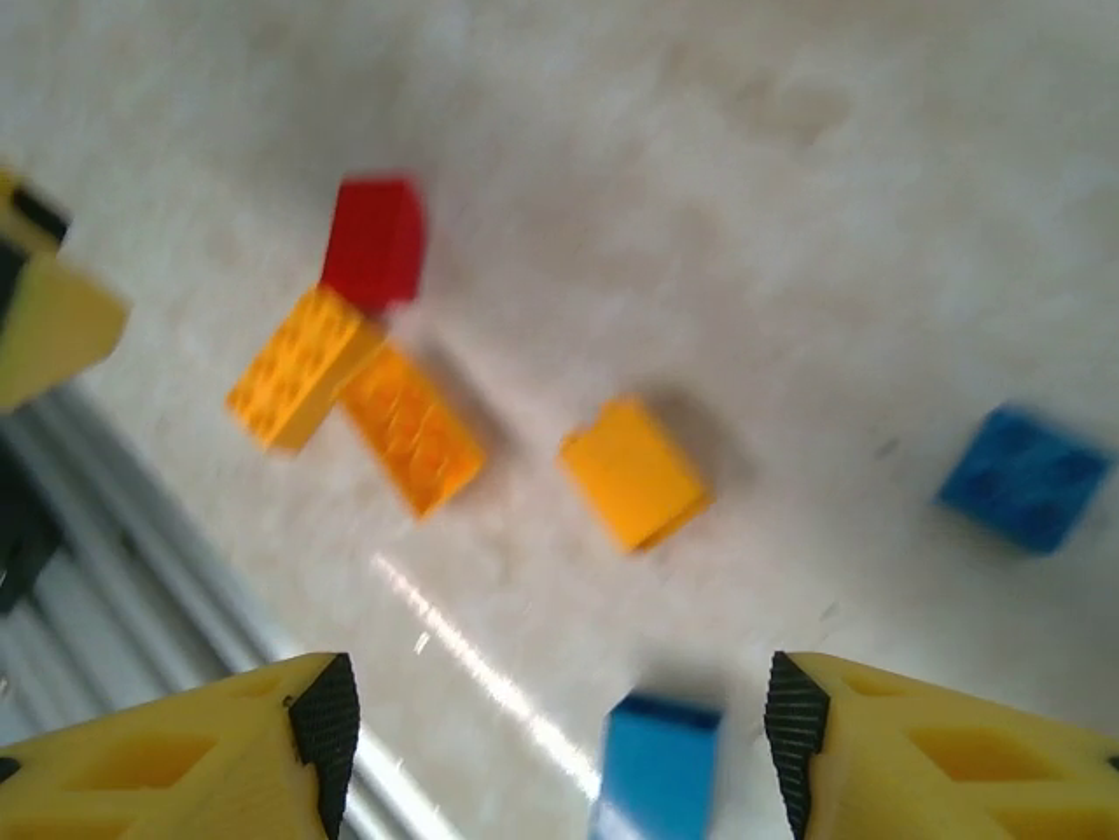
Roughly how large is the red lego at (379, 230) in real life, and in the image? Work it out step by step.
Physical size ~ 5.3 cm
Edges: (364, 309), (390, 177)
Size in pixels = sqrt((390 - 364)**2 + (309 - 177)**2) = 135 px
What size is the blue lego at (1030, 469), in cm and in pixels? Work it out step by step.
Physical size ~ 3.3 cm
Edges: (997, 530), (1055, 426)
Size in pixels = sqrt((1055 - 997)**2 + (530 - 426)**2) = 119 px
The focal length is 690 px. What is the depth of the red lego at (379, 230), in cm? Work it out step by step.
Distance = focal length * physical size / size in pixels = 690 * 5.3 / 135 = 27.1 cm
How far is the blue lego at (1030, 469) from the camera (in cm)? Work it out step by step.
Distance = focal length * physical size / size in pixels = 690 * 3.3 / 119 = 19.1 cm
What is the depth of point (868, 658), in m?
0.21
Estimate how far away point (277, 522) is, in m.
0.28
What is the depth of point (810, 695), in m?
0.08
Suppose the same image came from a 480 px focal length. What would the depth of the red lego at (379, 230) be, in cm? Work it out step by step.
Distance = focal length * physical size / size in pixels = 480 * 5.3 / 135 = 18.8 cm
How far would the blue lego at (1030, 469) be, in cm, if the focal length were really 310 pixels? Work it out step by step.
Distance = focal length * physical size / size in pixels = 310 * 3.3 / 119 = 8.6 cm
